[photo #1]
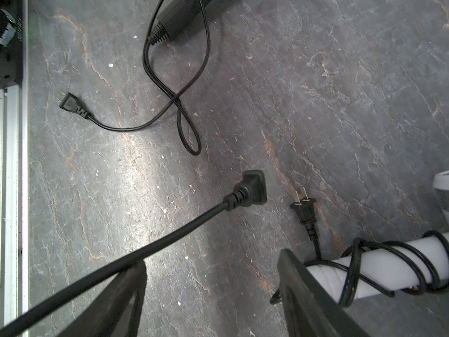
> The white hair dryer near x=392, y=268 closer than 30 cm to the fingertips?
Yes
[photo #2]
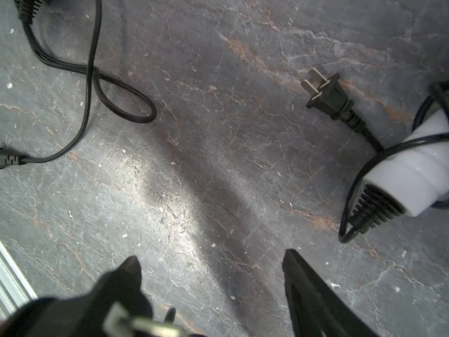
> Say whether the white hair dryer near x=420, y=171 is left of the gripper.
No
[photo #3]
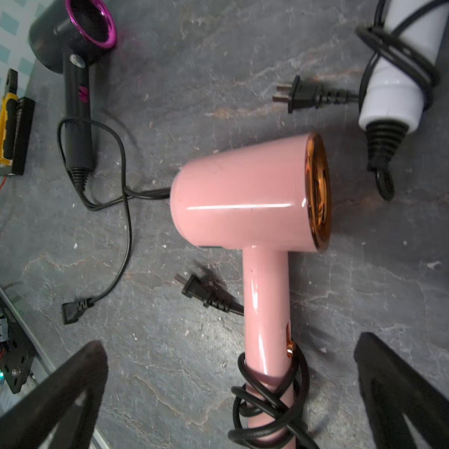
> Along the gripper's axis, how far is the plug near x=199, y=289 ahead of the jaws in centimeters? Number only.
11.6
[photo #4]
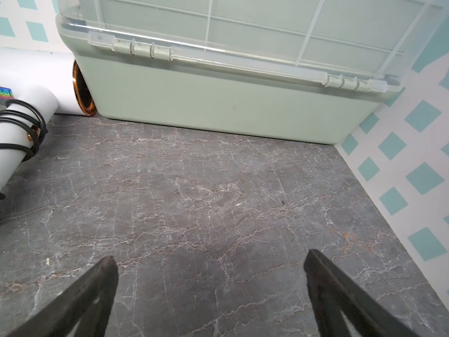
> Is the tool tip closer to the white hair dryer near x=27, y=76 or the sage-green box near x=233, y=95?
sage-green box
